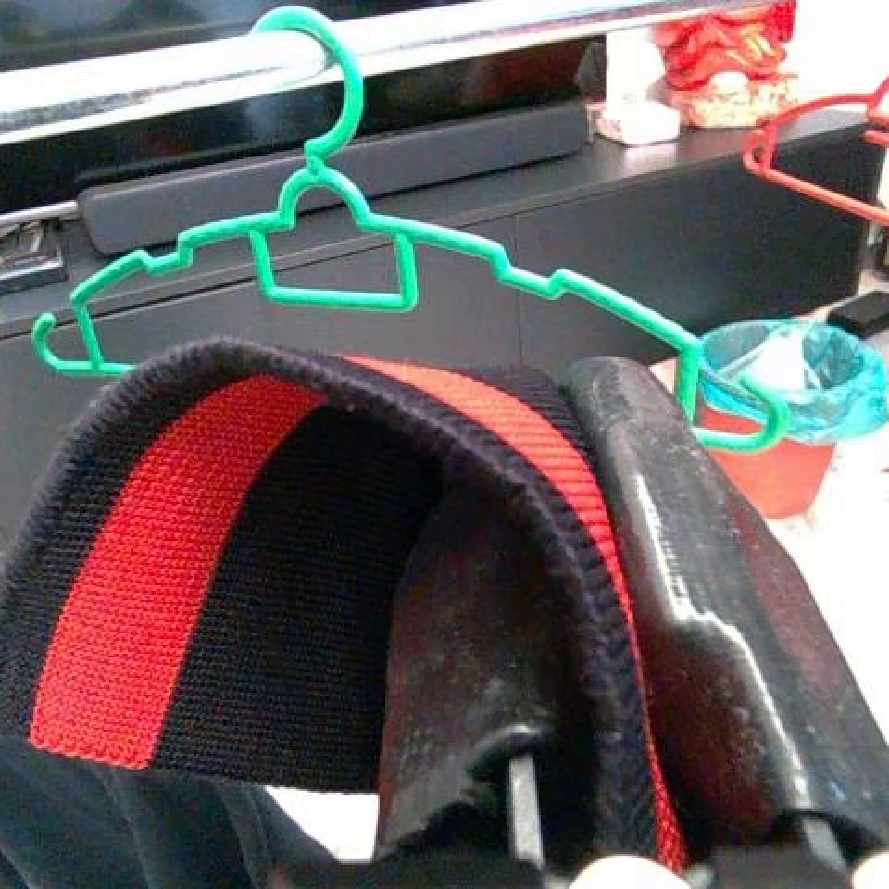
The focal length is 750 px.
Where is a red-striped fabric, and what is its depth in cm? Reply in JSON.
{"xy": [136, 601], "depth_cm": 7.6}
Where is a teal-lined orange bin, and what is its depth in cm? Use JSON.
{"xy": [812, 375], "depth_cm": 118.8}
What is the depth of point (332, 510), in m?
0.09
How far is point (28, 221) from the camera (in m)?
1.00
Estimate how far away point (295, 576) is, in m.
0.09
